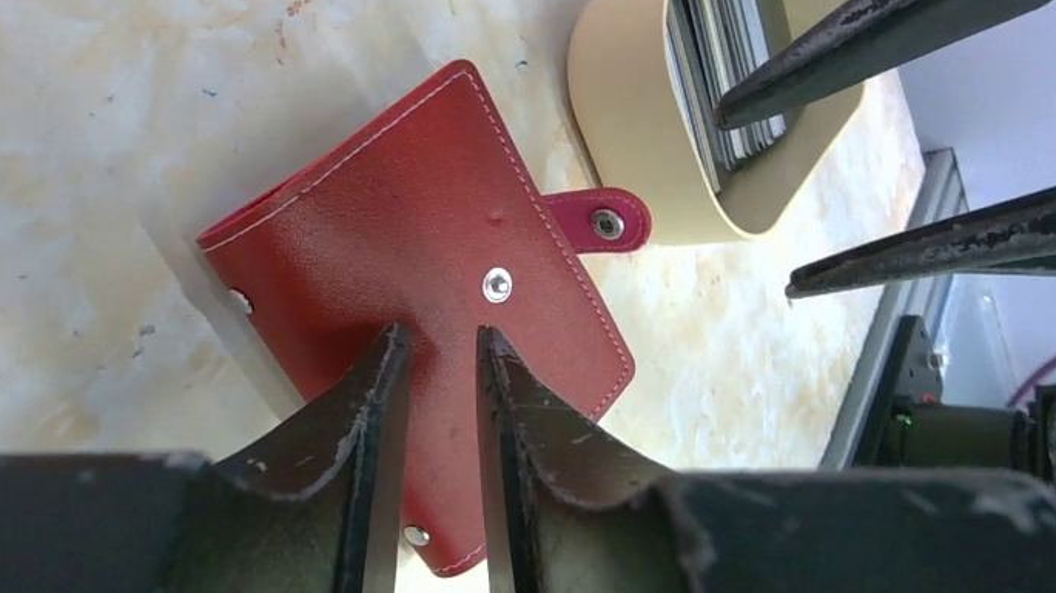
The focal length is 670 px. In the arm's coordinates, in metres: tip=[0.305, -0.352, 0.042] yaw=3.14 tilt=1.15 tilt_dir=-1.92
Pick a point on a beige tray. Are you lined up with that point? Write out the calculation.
Beige tray: pixel (622, 88)
Where the gripper would land if lowered straight down: (421, 344)
Error right in the picture: about 0.079 m
Error up in the picture: about 0.083 m
Picture right, in the arm's axes = (cos(yaw), sin(yaw)) = (cos(3.14), sin(3.14)) = (-1.000, 0.002)
Picture up, in the arm's axes = (-sin(yaw), cos(yaw)) = (-0.002, -1.000)
Move = error right * picture right + error up * picture up = 0.079 * (-1.000, 0.002) + 0.083 * (-0.002, -1.000) = (-0.079, -0.083) m
Target = tip + move = (0.305, -0.352) + (-0.079, -0.083) = (0.226, -0.435) m
Length of the move = sqrt((-0.079)^2 + (-0.083)^2) = 0.115 m
Lined up (within 0.02 m)? 0.115 >= 0.02, so no
